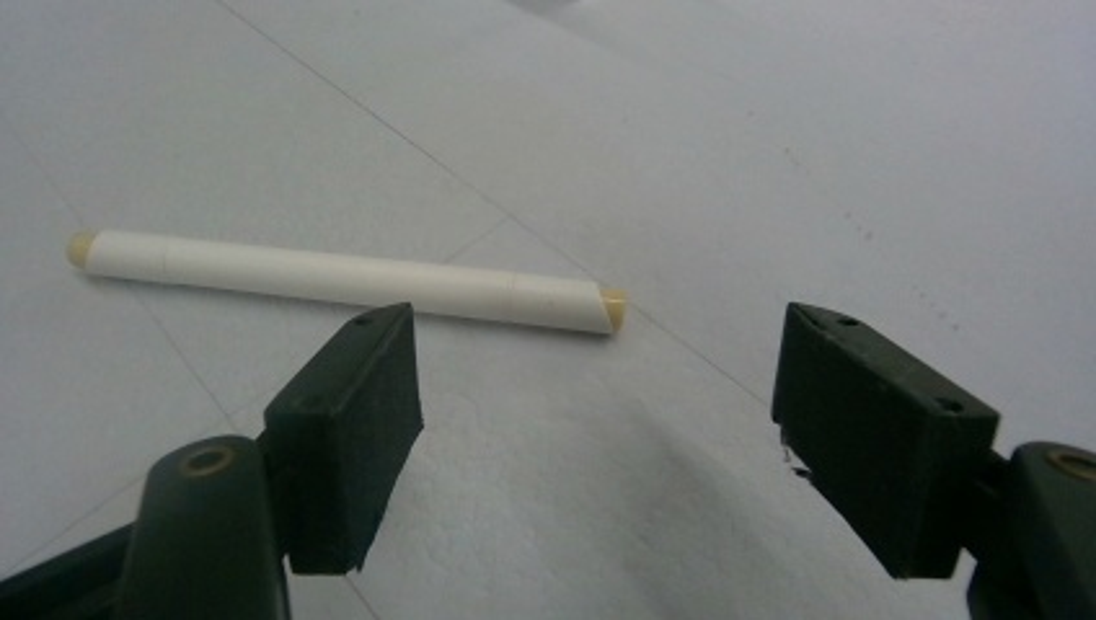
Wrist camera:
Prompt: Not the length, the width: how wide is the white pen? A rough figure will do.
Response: 12 millimetres

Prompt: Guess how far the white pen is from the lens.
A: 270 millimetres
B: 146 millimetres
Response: B: 146 millimetres

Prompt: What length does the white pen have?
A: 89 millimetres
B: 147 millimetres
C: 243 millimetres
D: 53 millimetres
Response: B: 147 millimetres

